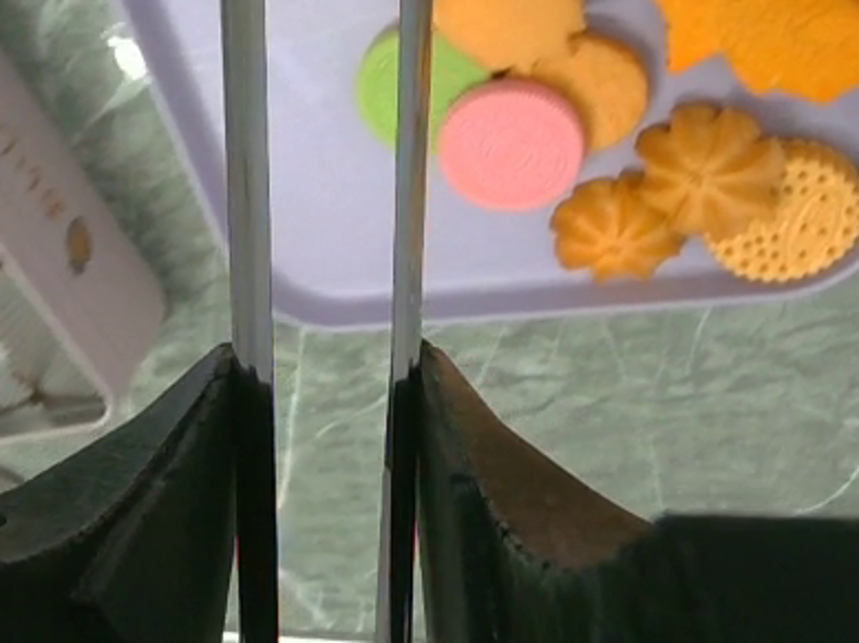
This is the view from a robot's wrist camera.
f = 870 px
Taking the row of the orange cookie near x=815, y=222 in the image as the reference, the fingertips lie below it.
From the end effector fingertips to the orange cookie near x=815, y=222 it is 19 centimeters.
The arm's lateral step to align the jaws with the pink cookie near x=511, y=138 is 5 centimeters to the right.
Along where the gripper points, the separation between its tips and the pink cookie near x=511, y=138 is 11 centimeters.
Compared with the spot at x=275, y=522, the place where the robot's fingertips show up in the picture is higher.
